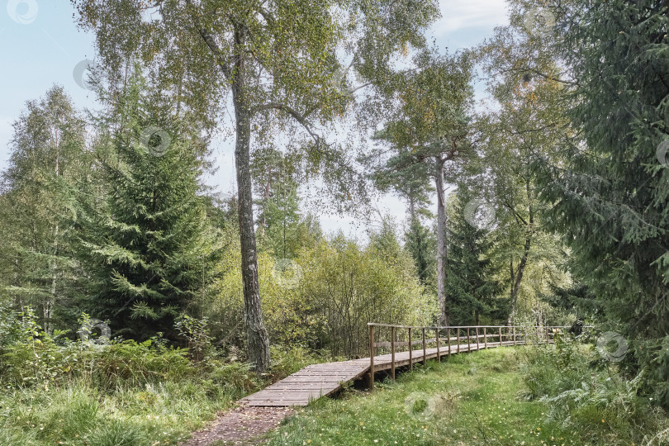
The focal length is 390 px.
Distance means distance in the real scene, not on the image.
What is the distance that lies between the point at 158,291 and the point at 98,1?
268 inches

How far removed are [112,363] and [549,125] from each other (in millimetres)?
11684

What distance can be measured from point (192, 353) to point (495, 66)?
11.7 metres

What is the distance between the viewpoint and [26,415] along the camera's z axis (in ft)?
14.0

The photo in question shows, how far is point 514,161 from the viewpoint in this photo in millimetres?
13172

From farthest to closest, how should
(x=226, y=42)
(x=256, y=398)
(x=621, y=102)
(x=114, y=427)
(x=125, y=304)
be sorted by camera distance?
(x=125, y=304) → (x=226, y=42) → (x=256, y=398) → (x=621, y=102) → (x=114, y=427)

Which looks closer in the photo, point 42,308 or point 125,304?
point 125,304

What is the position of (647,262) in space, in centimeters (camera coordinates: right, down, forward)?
(393, 49, 493)

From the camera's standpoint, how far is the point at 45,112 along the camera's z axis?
22219mm

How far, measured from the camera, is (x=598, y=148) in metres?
5.42

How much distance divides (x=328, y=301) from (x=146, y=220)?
5.82 meters

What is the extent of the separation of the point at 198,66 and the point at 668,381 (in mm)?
8774

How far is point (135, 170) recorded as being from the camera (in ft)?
35.8

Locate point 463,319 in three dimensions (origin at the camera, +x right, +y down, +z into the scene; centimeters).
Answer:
(796, 592, 2411)

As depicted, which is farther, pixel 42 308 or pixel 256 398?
pixel 42 308

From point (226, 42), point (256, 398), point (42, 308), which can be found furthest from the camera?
point (42, 308)

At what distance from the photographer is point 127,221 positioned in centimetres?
1074

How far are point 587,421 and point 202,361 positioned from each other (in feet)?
21.2

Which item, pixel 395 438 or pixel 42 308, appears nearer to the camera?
pixel 395 438

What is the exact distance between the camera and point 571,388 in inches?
229

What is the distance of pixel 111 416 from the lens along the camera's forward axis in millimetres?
4414

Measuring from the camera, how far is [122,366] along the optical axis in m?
6.29

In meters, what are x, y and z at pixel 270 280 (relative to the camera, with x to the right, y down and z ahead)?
(-2.05, 1.84, 12.55)
